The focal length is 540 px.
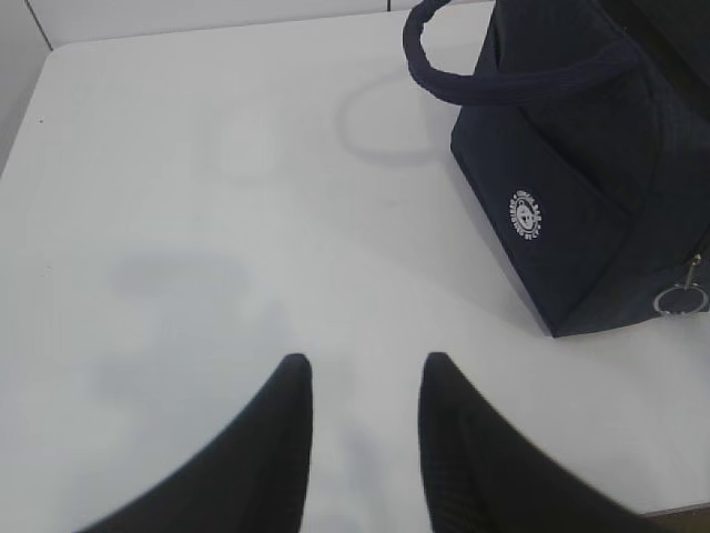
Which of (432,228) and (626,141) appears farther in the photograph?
(432,228)

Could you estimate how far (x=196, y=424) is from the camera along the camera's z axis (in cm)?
38.3

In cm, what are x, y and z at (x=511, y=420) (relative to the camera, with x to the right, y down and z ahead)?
(10.5, 11.5, 36.8)

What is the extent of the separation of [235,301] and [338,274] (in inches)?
3.37

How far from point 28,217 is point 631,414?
52.7cm

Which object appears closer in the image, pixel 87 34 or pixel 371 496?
pixel 371 496

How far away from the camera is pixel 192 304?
1.446 ft

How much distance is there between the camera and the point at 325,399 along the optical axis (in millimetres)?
386

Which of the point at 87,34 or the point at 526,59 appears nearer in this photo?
the point at 526,59

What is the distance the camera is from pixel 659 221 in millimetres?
298

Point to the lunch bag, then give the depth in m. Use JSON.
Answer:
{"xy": [588, 199], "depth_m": 0.332}

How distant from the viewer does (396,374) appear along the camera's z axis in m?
0.39

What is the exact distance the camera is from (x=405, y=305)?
0.42 meters

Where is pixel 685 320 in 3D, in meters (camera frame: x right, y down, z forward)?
(0.239, 0.052, 0.400)

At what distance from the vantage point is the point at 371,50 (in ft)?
2.02

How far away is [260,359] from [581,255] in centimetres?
23.6

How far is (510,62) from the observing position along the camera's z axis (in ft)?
1.24

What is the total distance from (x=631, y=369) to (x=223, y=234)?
0.34m
